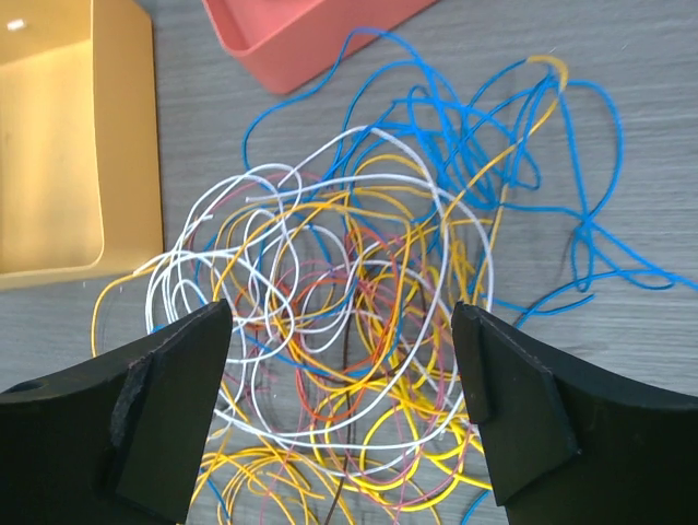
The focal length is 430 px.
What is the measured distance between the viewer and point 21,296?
34.3 cm

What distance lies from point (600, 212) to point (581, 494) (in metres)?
0.21

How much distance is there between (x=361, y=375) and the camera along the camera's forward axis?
0.27 meters

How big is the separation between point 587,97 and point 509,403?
0.22 meters

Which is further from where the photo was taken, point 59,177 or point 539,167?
point 59,177

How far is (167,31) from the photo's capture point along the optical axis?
324 mm

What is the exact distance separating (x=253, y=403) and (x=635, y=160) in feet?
0.91

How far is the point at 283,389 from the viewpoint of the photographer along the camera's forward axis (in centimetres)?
28.2

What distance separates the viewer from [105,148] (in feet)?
0.88

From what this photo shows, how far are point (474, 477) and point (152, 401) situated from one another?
218 mm

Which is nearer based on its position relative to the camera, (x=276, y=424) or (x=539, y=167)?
(x=539, y=167)

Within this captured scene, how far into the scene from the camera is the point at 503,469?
0.11 meters

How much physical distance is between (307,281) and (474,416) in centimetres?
16.8

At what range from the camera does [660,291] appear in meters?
0.23

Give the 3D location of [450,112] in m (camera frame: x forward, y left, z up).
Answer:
(0.268, -0.064, 0.094)

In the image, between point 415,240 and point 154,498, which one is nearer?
point 154,498

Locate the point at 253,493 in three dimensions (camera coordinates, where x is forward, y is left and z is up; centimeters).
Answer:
(28.3, 6.3, -15.4)

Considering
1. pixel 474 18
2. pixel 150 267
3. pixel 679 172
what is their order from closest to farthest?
pixel 679 172
pixel 474 18
pixel 150 267

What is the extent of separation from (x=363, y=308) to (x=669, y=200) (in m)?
0.18

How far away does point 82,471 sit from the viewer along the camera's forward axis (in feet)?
0.23

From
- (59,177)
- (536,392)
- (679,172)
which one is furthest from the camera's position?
(59,177)

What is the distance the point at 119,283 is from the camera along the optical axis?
0.32 metres

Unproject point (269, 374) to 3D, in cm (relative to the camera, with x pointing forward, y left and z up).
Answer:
(28.5, 5.3, -7.5)
